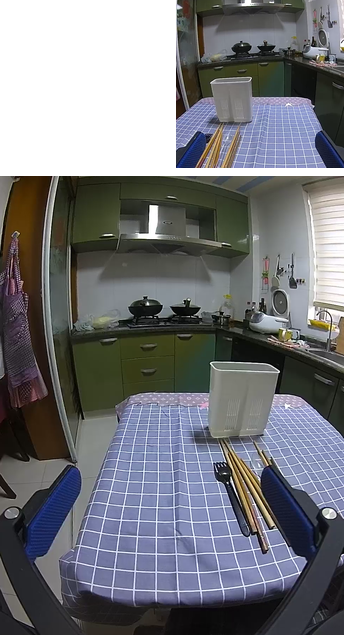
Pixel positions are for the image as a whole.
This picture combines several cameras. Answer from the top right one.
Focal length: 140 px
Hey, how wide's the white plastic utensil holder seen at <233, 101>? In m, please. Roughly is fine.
Best guess: 0.14 metres.
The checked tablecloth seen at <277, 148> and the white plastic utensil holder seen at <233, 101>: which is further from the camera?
The white plastic utensil holder is further.
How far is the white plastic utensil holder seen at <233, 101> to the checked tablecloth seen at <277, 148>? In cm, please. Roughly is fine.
About 22 centimetres.
